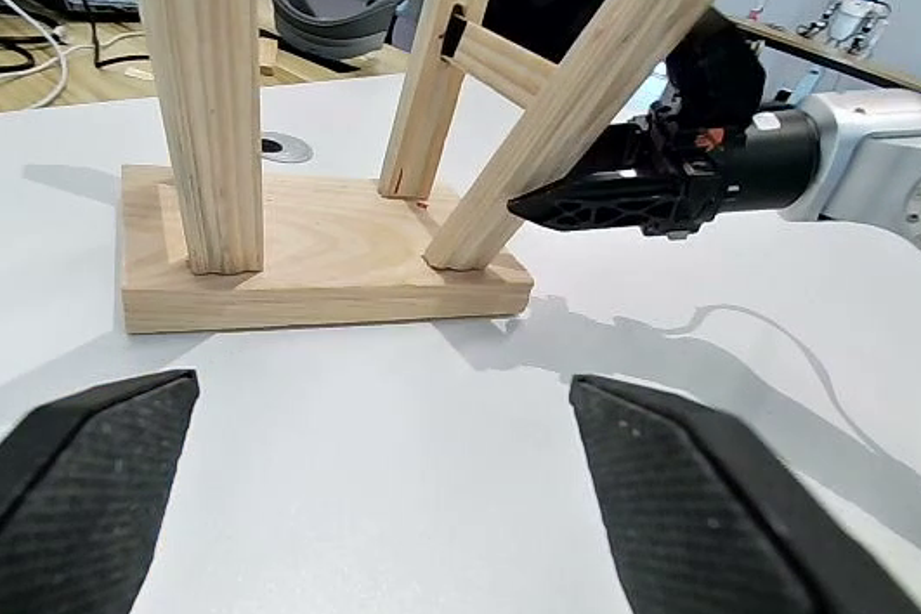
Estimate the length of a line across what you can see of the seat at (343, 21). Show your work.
Physical span ≈ 15.4 cm
Edge pixels: (273, 1), (388, 35)
Span in pixels = √((388 - 273)² + (35 - 1)²) = 120 px
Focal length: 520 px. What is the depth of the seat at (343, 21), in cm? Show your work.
Distance from the camera = focal length × physical span / span in pixels = 520 × 15.4 / 120 = 66.7 cm
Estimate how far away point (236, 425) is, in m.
0.239
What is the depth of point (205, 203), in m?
0.242
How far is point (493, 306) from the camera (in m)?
0.339
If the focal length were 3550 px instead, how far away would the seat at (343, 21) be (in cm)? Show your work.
Distance from the camera = focal length × physical span / span in pixels = 3550 × 15.4 / 120 = 455.6 cm
